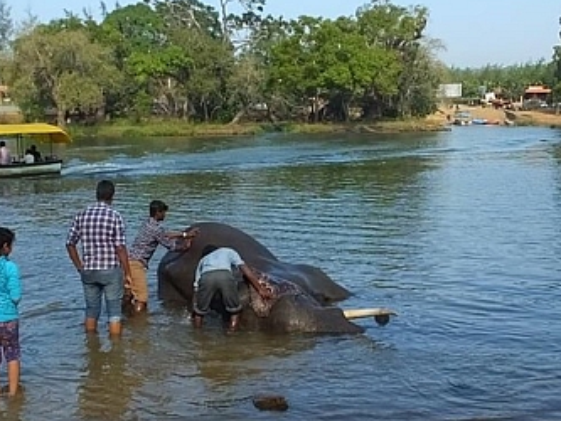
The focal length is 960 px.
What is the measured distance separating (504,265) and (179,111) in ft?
204

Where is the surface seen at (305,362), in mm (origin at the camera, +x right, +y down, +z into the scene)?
(254, 1549, 9865)

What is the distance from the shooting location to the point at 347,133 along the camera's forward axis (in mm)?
69661

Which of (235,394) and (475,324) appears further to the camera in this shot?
(475,324)

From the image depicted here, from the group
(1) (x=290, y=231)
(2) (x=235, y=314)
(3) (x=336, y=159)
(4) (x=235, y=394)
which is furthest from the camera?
(3) (x=336, y=159)

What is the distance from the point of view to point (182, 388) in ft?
29.7

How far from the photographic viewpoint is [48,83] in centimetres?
6884

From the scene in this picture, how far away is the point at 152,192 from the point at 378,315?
62.5ft

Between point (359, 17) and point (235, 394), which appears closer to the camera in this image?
point (235, 394)

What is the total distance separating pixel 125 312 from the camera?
12.0 m

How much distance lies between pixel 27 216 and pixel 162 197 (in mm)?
4695

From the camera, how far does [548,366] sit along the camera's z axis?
32.7ft

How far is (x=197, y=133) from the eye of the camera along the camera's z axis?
68108 mm

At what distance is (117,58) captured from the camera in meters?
78.4

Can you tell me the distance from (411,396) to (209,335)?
9.45ft

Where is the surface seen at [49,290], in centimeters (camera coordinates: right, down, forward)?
(-343, 119, 1425)

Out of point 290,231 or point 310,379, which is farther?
point 290,231

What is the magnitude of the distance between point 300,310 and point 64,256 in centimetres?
760

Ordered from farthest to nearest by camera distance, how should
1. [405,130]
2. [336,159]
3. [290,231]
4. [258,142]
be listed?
[405,130] > [258,142] > [336,159] > [290,231]

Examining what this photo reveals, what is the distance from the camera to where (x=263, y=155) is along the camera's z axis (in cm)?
4742

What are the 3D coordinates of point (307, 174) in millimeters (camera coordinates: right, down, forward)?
(1012, -1374, 36503)

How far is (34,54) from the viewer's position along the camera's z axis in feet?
223

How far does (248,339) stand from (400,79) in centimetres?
6729
